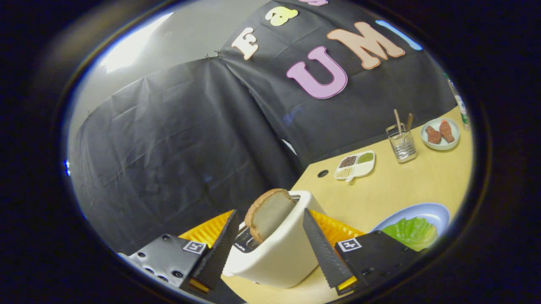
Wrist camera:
### Camera distance of point [229, 164]?
Options: 254.4 cm | 135.3 cm | 72.0 cm
72.0 cm

### I want to know how far point [337, 105] is from the camera.
Options: 39.6 cm | 63.6 cm
63.6 cm

### From this vantage point, how far off is point [241, 137]?
Options: 126.5 cm | 79.5 cm | 201.3 cm
79.5 cm

